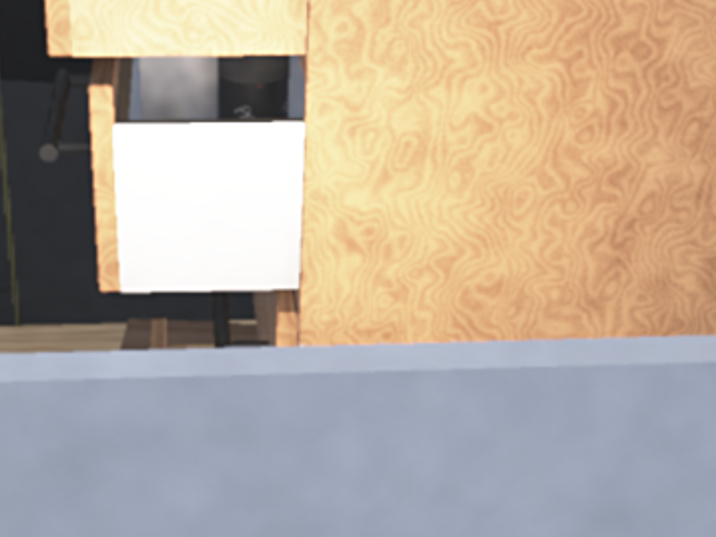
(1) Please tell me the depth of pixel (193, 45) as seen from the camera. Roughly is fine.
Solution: 74 centimeters
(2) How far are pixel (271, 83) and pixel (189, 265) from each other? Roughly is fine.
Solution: 18 centimeters
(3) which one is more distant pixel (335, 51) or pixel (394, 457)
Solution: pixel (335, 51)
